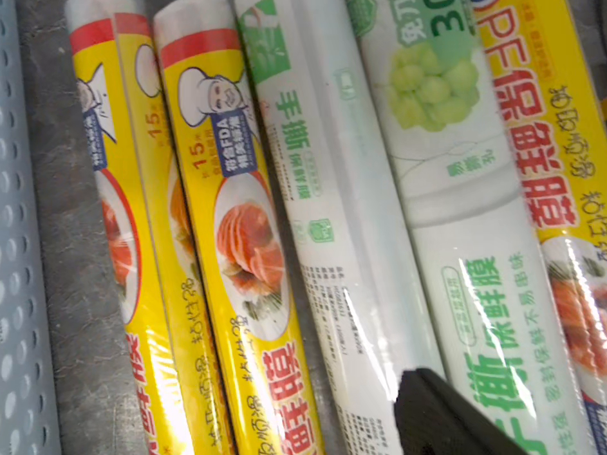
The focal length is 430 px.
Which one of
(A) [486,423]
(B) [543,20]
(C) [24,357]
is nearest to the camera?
(A) [486,423]

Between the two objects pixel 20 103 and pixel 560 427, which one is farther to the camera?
pixel 560 427

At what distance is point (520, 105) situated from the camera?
0.215 m

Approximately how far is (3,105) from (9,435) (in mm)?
136

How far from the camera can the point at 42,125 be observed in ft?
0.673

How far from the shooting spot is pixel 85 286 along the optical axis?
0.220m

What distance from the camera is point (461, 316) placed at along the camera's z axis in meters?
0.213

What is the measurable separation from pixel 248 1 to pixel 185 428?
0.598 feet

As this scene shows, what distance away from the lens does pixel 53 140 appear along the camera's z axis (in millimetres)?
207

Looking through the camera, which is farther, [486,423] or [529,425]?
[529,425]

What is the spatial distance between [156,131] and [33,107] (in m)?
0.082

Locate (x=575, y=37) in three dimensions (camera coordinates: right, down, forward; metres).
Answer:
(0.112, -0.078, 0.215)

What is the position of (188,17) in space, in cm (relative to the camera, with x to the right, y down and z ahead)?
(-5.1, -8.9, 18.2)

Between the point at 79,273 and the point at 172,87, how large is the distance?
109 millimetres

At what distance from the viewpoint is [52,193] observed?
21.0 cm

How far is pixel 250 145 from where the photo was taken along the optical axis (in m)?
0.195

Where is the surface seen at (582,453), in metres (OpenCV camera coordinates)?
(0.105, 0.081, 0.224)

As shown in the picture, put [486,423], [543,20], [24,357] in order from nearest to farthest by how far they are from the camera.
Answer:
[486,423]
[24,357]
[543,20]

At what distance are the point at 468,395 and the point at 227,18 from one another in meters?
0.187

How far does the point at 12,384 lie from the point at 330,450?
0.165 meters

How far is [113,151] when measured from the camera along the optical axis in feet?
0.589

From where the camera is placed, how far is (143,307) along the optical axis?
0.622ft

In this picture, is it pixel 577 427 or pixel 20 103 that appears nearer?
pixel 20 103
